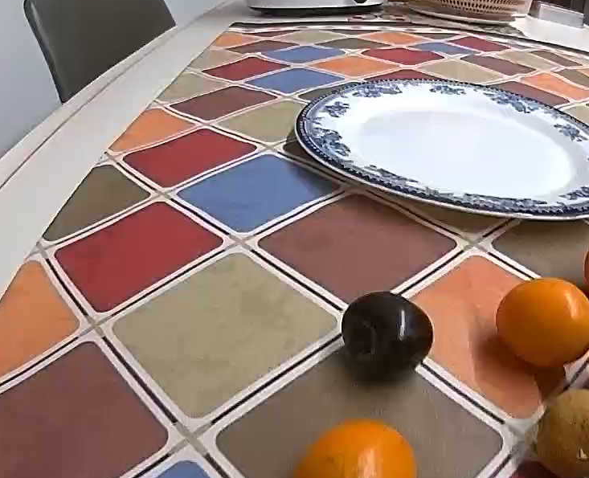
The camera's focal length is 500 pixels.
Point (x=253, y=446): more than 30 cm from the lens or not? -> no
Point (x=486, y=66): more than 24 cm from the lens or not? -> yes
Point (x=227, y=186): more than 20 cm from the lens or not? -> yes
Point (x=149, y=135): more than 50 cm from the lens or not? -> no
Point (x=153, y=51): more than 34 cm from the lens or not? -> yes
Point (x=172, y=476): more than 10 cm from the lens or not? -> yes
